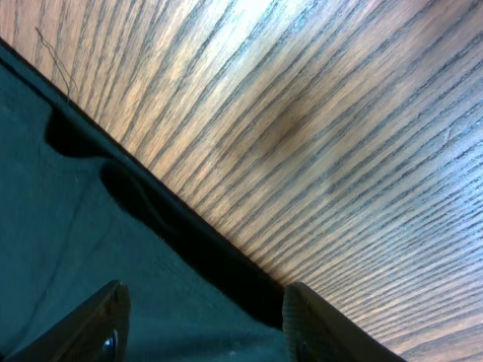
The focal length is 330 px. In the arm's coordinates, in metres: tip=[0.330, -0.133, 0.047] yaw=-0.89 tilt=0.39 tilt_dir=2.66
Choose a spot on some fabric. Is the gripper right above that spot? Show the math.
Fabric: pixel (12, 234)
Going straight down, the gripper lands at: (252, 194)
Offset right in the image ≈ -0.169 m
Offset up in the image ≈ -0.081 m
Image right, in the arm's axes = (cos(yaw), sin(yaw)) = (cos(-0.89), sin(-0.89)) = (0.629, -0.777)
Image up, in the arm's axes = (-sin(yaw), cos(yaw)) = (0.777, 0.629)
Move = offset right × image right + offset up × image up = -0.169 × (0.629, -0.777) + (-0.081) × (0.777, 0.629) = (-0.169, 0.080) m
Target = tip + move = (0.330, -0.133) + (-0.169, 0.080) = (0.161, -0.053) m
Length of the move = √((-0.169)² + 0.080²) = 0.187 m
Lined up (within 0.02 m)? 0.187 ≥ 0.02, so no
